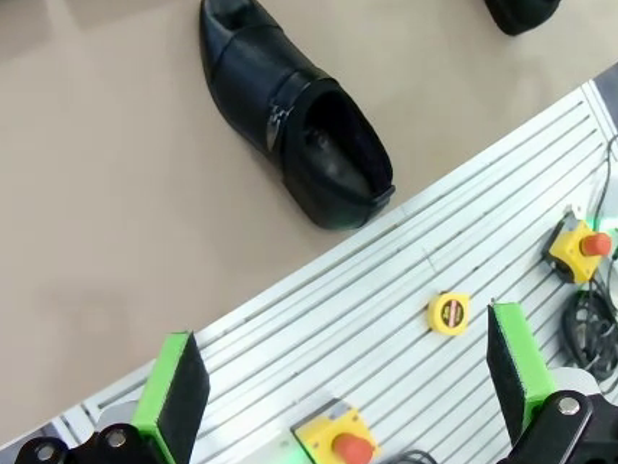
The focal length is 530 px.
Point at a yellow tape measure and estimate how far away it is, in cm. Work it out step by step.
Pixel: (448, 314)
Edges: (448, 292), (448, 334)
Size in pixels = 334 - 292 = 42 px
Actual size ≈ 5.8 cm
Distance = focal length × actual size / size in pixels = 530 × 5.8 / 42 = 73.2 cm
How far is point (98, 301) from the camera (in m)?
0.422
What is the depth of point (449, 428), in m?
0.692
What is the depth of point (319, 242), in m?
0.517
